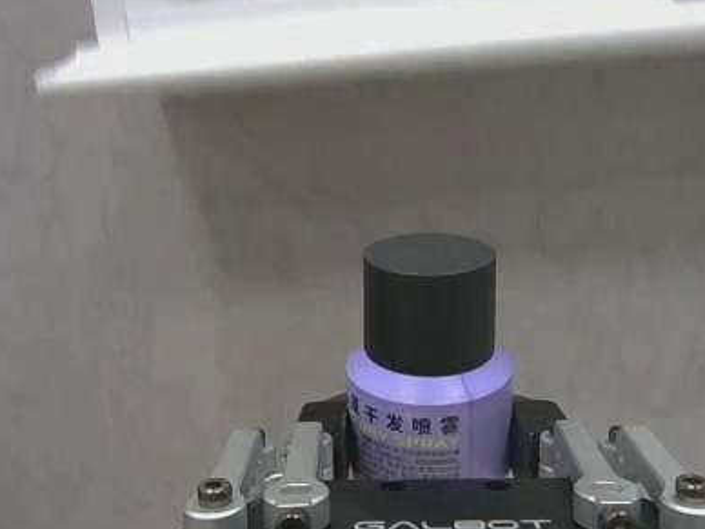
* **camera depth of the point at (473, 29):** 313 mm
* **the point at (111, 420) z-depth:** 538 mm
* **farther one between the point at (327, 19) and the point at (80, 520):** the point at (80, 520)
